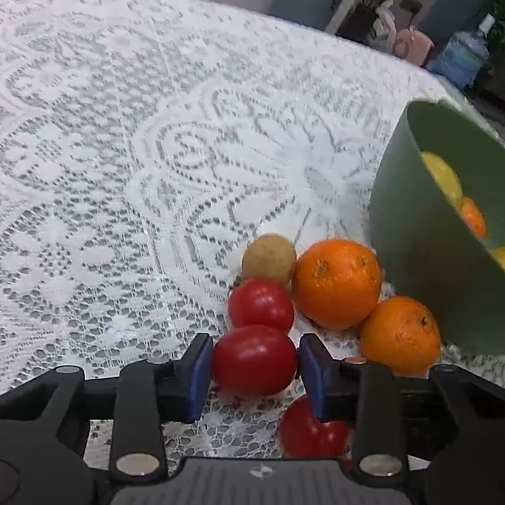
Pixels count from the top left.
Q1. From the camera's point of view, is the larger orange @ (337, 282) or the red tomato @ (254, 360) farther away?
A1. The larger orange

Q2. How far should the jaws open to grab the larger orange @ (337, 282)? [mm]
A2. 44 mm

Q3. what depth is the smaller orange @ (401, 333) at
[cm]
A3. 19.0 cm

